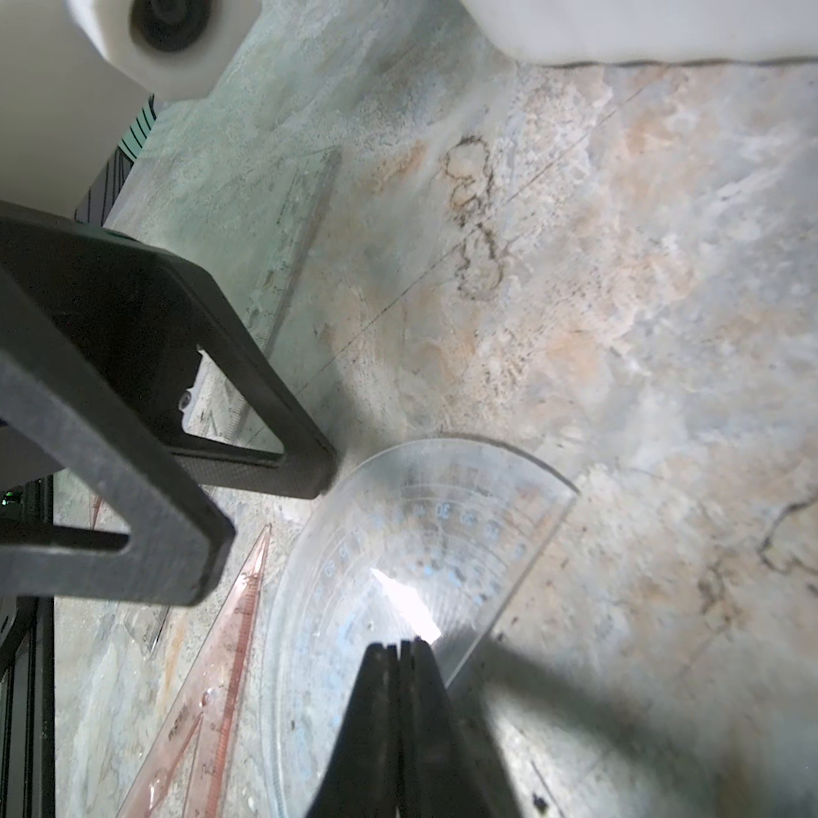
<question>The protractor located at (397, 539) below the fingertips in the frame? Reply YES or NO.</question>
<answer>NO</answer>
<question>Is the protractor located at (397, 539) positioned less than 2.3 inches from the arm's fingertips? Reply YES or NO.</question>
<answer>YES</answer>
